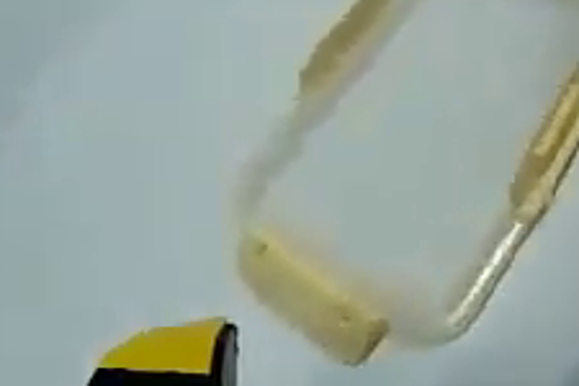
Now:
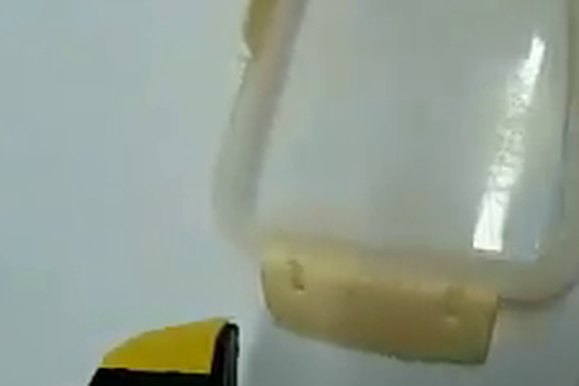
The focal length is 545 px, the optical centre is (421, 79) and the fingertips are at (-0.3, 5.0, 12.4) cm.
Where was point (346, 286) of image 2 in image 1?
[288, 268]
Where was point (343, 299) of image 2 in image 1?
[283, 279]
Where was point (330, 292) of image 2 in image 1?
[277, 267]
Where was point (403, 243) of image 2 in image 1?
[344, 263]
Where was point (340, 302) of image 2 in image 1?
[281, 280]
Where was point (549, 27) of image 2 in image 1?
[512, 154]
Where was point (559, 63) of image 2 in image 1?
[507, 183]
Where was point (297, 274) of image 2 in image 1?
[261, 248]
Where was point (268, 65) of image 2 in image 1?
[310, 108]
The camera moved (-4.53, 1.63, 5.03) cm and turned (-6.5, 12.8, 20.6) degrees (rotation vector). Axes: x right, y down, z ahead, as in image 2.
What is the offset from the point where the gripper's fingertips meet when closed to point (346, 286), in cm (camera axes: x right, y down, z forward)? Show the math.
Match in image 1: (288, 268)
Lens distortion: large, but it has little effect on this depth
With the camera's turn undone = (288, 268) rotated by (6.5, -12.8, -20.6) degrees = (229, 270)
Parallax in x = 229 - 346 = -117 px
Pixels from centre = 229 - 421 = -192 px
Depth = (focal length · move right - pixels from centre · move ahead) / parallax = (545 · (-4.53) - (-192) · 5.03) / (-117) = (-2468.85 - (-965.76)) / (-117) = -1503.09 / (-117) = 12.8 cm
Right of the camera ≈ -1.9 cm
Down from the camera ≈ 5.2 cm
From the fingertips = (right, down, depth) - fingertips = (-1.9, 5.2, 12.8) - (-0.3, 5.0, 12.4) = (-1.6, 0.2, 0.4) cm
Between the fingers? yes
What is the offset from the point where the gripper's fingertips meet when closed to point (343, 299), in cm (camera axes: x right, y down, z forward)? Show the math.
Match in image 1: (283, 279)
Lens distortion: large, but it has little effect on this depth
With the camera's turn undone = (283, 279) rotated by (6.5, -12.8, -20.6) degrees = (229, 282)
Parallax in x = 229 - 343 = -114 px
Pixels from centre = 229 - 421 = -192 px
Depth = (focal length · move right - pixels from centre · move ahead) / parallax = (545 · (-4.53) - (-192) · 5.03) / (-114) = (-2468.85 - (-965.76)) / (-114) = -1503.09 / (-114) = 13.2 cm
Right of the camera ≈ -2.0 cm
Down from the camera ≈ 5.7 cm
From the fingertips = (right, down, depth) - fingertips = (-2.0, 5.7, 13.2) - (-0.3, 5.0, 12.4) = (-1.7, 0.7, 0.8) cm
Between the fingers? maybe
